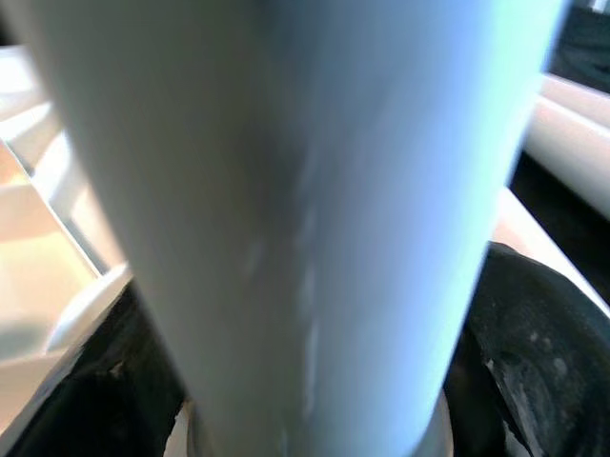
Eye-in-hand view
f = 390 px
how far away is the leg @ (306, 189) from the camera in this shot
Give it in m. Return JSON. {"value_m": 0.050}
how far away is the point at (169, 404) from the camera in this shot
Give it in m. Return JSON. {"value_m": 0.066}
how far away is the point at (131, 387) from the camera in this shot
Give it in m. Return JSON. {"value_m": 0.059}
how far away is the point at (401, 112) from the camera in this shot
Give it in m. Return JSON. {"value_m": 0.051}
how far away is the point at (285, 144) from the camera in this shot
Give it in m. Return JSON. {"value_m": 0.048}
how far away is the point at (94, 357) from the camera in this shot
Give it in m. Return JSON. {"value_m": 0.057}
